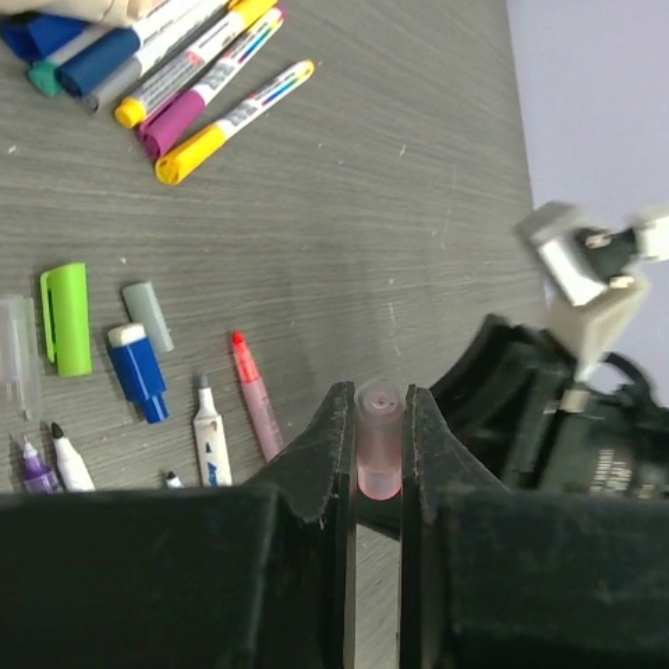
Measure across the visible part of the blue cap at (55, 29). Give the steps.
Real size: about 2.8 cm
Opposite edges: (5, 43), (83, 22)
Size in the image = sqrt((83 - 5)^2 + (43 - 22)^2) = 81 px
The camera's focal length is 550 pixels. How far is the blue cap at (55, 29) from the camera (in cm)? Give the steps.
Depth = focal length * real size / size in the image = 550 * 2.8 / 81 = 19.0 cm
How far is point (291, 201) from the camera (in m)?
0.319
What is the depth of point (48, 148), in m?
0.206
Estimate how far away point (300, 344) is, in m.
0.313
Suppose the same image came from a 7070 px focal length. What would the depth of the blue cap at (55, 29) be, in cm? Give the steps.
Depth = focal length * real size / size in the image = 7070 * 2.8 / 81 = 244.4 cm
